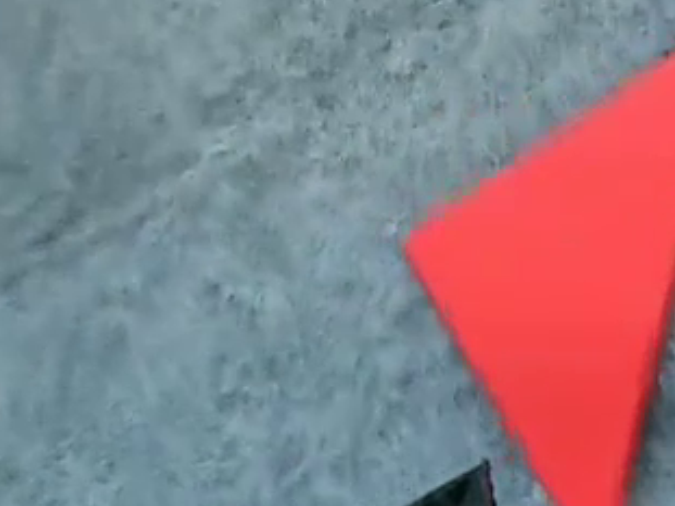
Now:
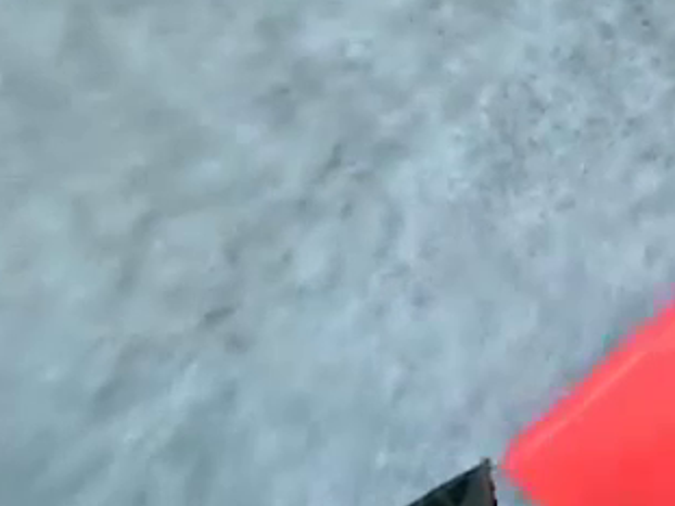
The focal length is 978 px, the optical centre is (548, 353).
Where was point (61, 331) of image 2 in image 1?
[206, 46]
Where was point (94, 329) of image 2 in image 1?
[229, 52]
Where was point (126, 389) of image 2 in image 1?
[230, 109]
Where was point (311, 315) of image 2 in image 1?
[384, 98]
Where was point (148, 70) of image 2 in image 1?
out of view
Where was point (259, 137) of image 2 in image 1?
out of view
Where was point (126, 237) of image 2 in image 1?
out of view
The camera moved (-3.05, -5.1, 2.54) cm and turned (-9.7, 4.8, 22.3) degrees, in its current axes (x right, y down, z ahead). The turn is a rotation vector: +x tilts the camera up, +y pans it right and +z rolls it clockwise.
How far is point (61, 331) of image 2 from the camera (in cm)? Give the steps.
Match in image 1: (206, 46)
Lens distortion: small
Without the rotation = (206, 46) rotated by (9.7, -4.8, -22.3) degrees = (-46, 30)
Parallax in y = 30 − 331 = -301 px
Pixels from centre = 30 − 353 = -323 px
Depth = (focal length × move down − pixels from centre × move ahead) ÷ parallax = (978 × (-5.1) − (-323) × 2.54) ÷ (-301) = (-4987.8 − (-820.42)) ÷ (-301) = -4167.38 ÷ (-301) = 13.8 cm
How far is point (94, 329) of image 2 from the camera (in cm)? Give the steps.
Match in image 1: (229, 52)
Lens distortion: small
Without the rotation = (229, 52) rotated by (9.7, -4.8, -22.3) degrees = (-19, 28)
Parallax in y = 28 − 329 = -301 px
Pixels from centre = 28 − 353 = -325 px
Depth = (focal length × move down − pixels from centre × move ahead) ÷ parallax = (978 × (-5.1) − (-325) × 2.54) ÷ (-301) = (-4987.8 − (-825.5)) ÷ (-301) = -4162.3 ÷ (-301) = 13.8 cm
